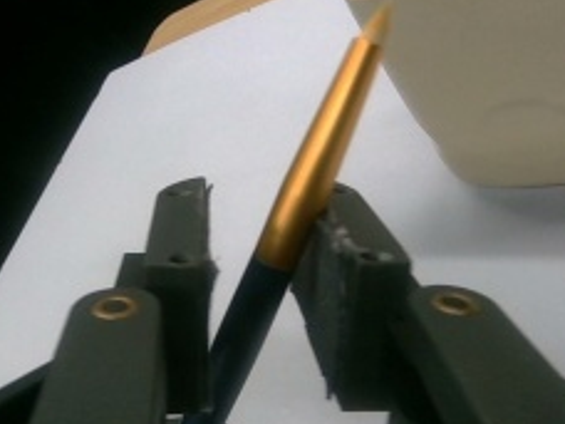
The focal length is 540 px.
**Please tell me the depth of the spot at pixel <333, 216> as seen from the camera. Answer in centimeters. Use a full sentence.**
The range from the camera to the spot at pixel <333, 216> is 9.1 centimetres.

**Please tell me the depth of the spot at pixel <120, 184> as seen from the camera. Answer in centimeters. Use a full sentence.**
The range from the camera to the spot at pixel <120, 184> is 42.1 centimetres.

**Please tell me the depth of the spot at pixel <283, 28> as seen from the camera. Answer in centimeters. Use a full sentence.**
The range from the camera to the spot at pixel <283, 28> is 41.2 centimetres.

